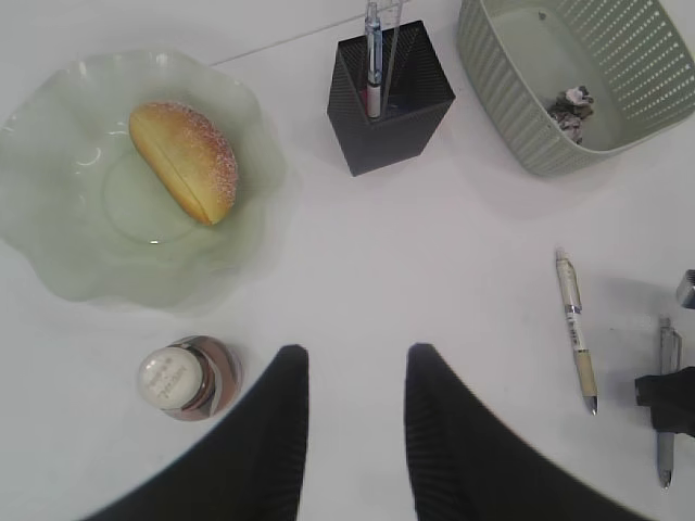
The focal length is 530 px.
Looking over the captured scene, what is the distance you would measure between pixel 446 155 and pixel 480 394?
8.69 inches

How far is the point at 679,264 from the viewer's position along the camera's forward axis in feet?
1.675

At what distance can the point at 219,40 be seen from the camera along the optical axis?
1.691 feet

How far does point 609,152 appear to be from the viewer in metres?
0.429

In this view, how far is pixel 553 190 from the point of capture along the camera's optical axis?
1.692 feet

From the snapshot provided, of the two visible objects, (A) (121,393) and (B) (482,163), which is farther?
(B) (482,163)

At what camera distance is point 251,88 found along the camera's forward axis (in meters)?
0.507

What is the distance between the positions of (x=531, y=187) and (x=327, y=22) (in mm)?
258

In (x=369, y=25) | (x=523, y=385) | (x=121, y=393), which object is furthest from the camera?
(x=523, y=385)

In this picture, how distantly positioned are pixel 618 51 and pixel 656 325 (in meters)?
0.263

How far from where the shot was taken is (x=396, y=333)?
0.465 meters

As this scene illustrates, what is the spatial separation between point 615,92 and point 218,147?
393 millimetres

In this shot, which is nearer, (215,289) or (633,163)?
(215,289)

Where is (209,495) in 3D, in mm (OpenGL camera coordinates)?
(-17, -31, -66)

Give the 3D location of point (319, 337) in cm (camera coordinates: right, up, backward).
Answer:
(-2.5, -8.1, -45.7)

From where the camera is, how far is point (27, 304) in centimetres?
43.9

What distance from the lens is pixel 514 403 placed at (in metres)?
0.462
